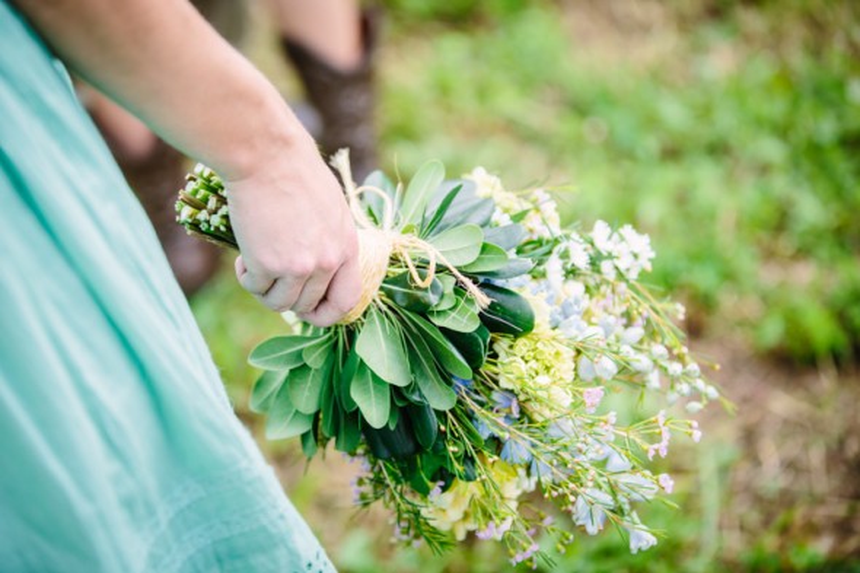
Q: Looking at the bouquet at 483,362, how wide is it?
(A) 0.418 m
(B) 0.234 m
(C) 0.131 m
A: B
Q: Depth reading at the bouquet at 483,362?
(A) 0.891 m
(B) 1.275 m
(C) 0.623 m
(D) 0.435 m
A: C
